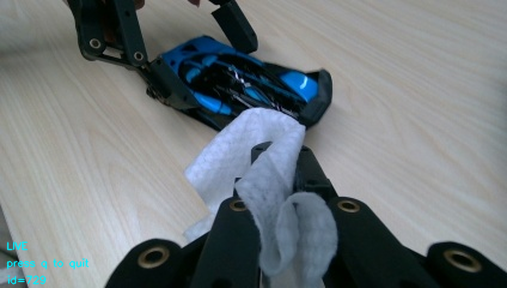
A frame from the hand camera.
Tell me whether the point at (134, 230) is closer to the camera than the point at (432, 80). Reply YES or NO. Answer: YES
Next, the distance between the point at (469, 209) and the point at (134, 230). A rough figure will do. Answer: approx. 21 cm
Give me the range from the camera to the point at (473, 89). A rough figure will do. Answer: approx. 21 cm
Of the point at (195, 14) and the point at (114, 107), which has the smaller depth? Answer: the point at (114, 107)
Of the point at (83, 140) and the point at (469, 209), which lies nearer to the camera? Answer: the point at (469, 209)
